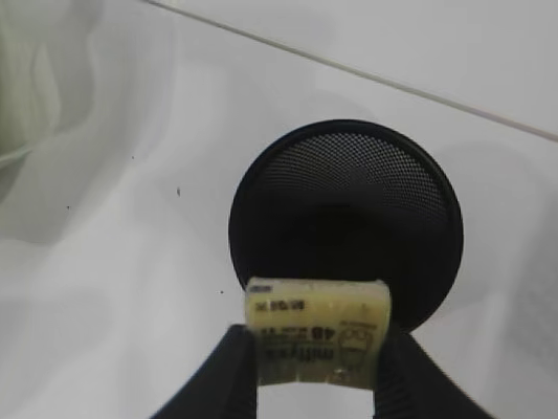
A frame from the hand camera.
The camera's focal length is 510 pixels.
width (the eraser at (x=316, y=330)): 0.029 m.
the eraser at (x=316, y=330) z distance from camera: 0.112 m.
